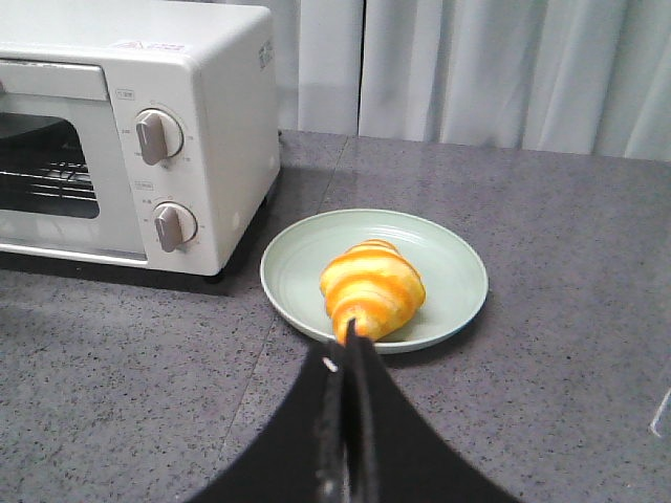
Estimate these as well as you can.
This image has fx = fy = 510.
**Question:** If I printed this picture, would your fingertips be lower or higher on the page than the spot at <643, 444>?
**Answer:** The fingertips are higher in the picture.

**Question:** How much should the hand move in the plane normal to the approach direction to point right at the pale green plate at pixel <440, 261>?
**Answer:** It's 0.096 m right and 0.119 m down.

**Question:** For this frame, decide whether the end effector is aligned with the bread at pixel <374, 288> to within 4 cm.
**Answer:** no

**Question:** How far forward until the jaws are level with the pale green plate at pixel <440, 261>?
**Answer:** Still 0.350 m.

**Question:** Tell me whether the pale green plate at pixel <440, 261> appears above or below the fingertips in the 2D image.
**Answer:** The pale green plate at pixel <440, 261> appears above the fingertips in the 2D image.

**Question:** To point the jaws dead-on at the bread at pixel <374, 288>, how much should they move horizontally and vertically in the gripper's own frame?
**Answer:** Move 0.026 m right and 0.095 m down.

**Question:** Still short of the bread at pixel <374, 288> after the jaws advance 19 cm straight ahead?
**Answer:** yes

